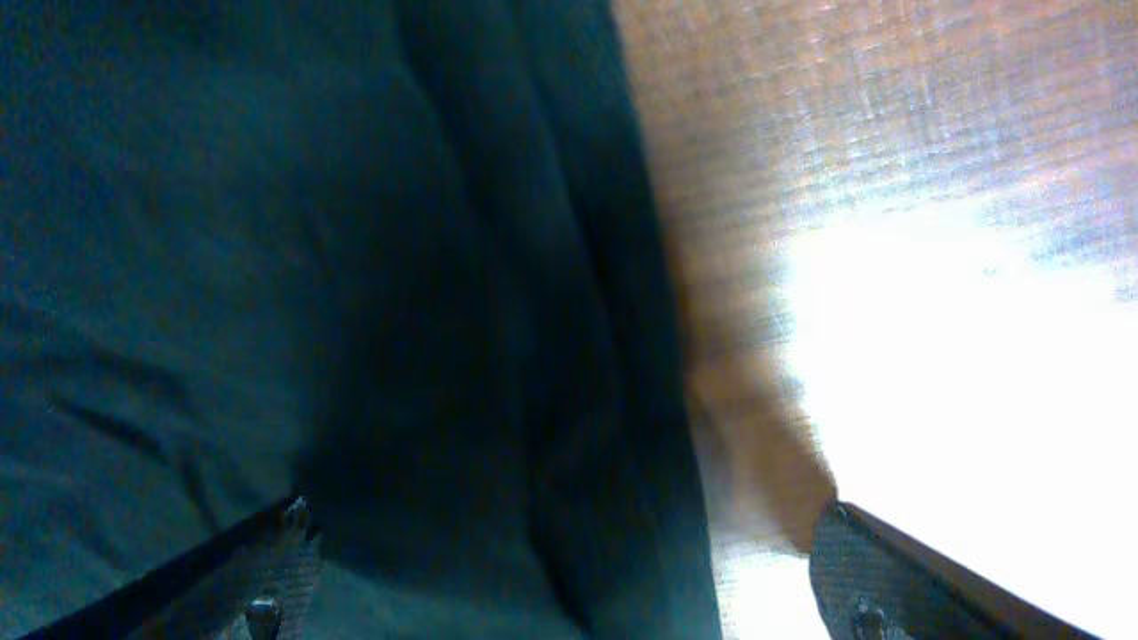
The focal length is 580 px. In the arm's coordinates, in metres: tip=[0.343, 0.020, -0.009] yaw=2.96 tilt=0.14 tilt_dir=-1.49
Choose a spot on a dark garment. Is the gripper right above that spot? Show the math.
Dark garment: at (338, 296)
Spot straight below the gripper: (562, 526)
Offset right in the picture: about -0.035 m
Offset up in the picture: about 0.038 m
Picture right, in the arm's axes = (cos(yaw), sin(yaw)) = (cos(2.96), sin(2.96)) = (-0.984, 0.181)
Picture up, in the arm's axes = (-sin(yaw), cos(yaw)) = (-0.181, -0.984)
Move = offset right * picture right + offset up * picture up = -0.035 * (-0.984, 0.181) + 0.038 * (-0.181, -0.984) = (0.028, -0.044) m
Target = tip + move = (0.343, 0.020) + (0.028, -0.044) = (0.371, -0.024) m
Length of the move = sqrt(0.028^2 + (-0.044)^2) = 0.052 m
Lined up (within 0.02 m)? 0.052 >= 0.02, so no
